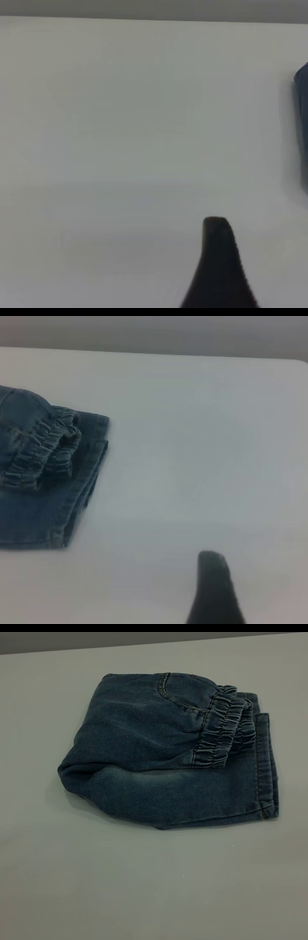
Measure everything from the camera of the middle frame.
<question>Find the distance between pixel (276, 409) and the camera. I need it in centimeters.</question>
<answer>66 centimetres.</answer>
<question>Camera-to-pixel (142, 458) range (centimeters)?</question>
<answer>58 centimetres.</answer>
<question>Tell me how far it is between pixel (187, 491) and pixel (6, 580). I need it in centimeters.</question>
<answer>25 centimetres.</answer>
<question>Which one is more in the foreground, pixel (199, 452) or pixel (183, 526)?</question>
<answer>Pixel (183, 526).</answer>
